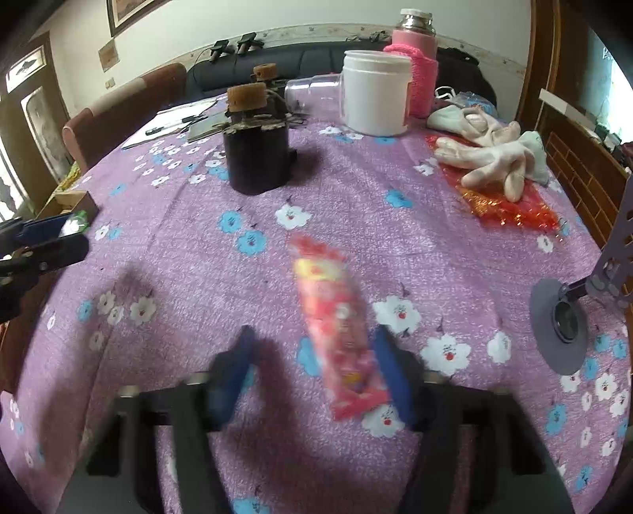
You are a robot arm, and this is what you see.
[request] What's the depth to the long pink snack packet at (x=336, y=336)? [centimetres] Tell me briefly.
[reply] Roughly 12.0 cm from the viewpoint.
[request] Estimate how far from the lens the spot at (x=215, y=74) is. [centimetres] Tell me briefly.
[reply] About 102.2 cm from the camera.
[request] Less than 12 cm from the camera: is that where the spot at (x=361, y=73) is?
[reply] No
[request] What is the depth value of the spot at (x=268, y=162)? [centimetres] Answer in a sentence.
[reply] Its depth is about 18.3 cm.
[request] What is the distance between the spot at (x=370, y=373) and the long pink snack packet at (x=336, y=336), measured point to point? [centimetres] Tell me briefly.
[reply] About 2.6 cm apart.
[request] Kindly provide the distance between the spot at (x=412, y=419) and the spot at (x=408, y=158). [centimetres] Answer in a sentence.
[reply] They're about 24.4 cm apart.
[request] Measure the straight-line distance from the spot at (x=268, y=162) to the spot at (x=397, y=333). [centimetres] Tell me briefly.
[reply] Just about 15.8 cm.
